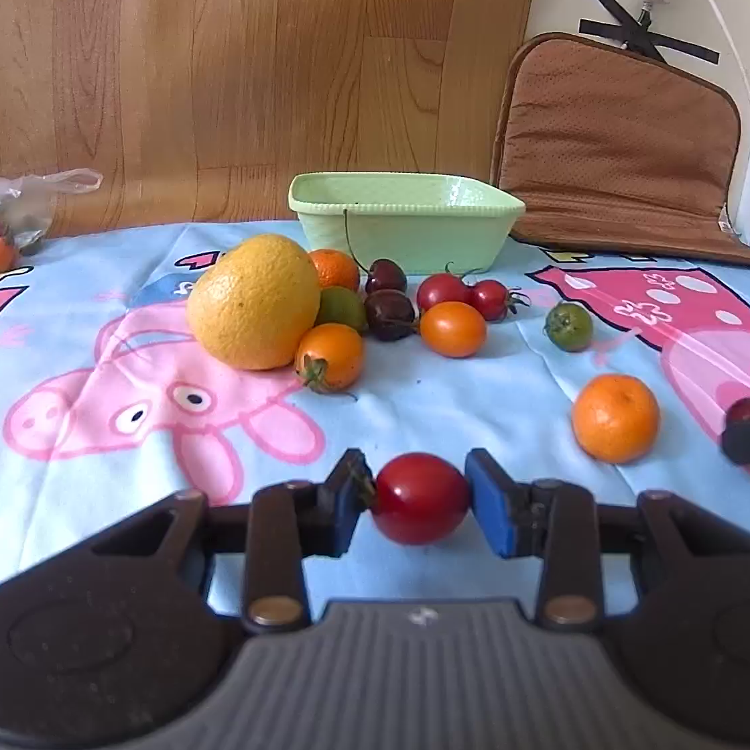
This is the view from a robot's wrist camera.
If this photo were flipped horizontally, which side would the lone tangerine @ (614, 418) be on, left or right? left
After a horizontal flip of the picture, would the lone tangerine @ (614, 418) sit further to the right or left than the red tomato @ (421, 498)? left
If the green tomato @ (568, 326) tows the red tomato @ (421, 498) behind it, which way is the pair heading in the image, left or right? right
